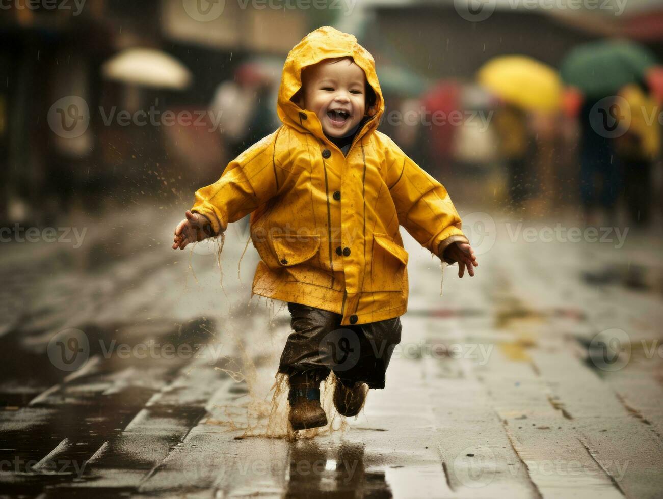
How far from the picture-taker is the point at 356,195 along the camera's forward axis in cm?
428

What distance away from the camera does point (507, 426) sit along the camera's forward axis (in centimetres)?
467

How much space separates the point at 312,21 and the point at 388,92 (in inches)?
162

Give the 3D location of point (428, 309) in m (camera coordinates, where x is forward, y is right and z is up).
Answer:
(8.73, 0.84, -0.52)

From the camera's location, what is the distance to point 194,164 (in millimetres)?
17484

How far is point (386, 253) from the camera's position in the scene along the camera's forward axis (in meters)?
4.36

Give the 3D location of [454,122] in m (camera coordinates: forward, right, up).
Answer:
(25.80, 3.13, 3.23)

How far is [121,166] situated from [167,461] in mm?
17667

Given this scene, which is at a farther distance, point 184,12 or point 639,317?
point 184,12

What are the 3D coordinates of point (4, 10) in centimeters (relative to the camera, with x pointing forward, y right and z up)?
(1633, -528, 386)

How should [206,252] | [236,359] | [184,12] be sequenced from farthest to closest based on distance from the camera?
1. [184,12]
2. [206,252]
3. [236,359]

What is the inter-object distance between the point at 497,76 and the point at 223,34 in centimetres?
736

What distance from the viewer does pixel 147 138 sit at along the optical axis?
2327 cm

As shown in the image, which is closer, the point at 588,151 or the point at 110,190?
the point at 588,151

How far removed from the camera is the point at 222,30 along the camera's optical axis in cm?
2409

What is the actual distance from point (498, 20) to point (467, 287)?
23.4m

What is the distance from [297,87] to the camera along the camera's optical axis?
4332mm

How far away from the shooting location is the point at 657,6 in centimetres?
3244

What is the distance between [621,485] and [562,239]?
1318 centimetres

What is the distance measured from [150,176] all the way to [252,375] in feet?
55.5

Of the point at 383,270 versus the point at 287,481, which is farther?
the point at 383,270

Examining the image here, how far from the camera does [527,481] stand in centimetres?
374

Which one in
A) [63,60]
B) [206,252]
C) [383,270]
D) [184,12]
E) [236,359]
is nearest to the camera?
[383,270]
